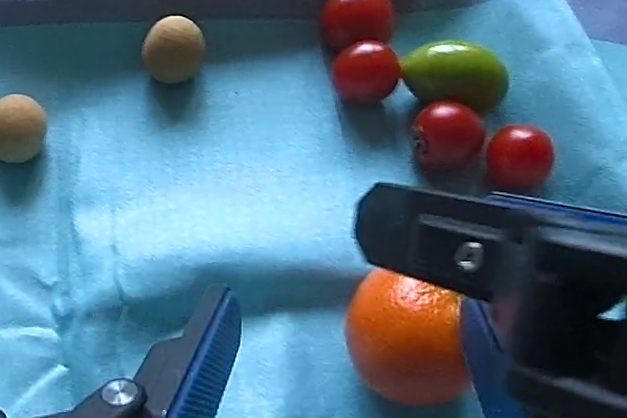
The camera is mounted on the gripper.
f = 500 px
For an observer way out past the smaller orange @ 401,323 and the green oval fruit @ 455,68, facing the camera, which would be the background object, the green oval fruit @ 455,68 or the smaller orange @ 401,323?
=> The smaller orange.
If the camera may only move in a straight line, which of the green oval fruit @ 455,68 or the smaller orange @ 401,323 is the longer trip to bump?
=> The green oval fruit.
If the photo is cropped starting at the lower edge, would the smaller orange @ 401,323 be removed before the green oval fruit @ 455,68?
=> Yes.
